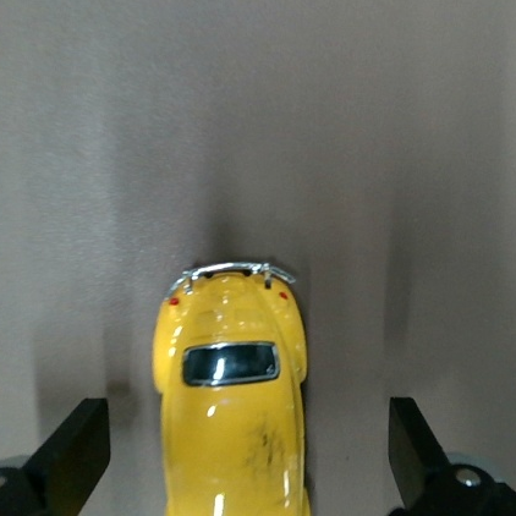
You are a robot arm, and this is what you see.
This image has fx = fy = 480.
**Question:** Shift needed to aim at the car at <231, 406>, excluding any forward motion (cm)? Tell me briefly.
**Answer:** Needs 0.2cm left and 1.9cm up to point at the car at <231, 406>.

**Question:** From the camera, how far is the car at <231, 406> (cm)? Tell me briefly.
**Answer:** It's 12.4cm away.

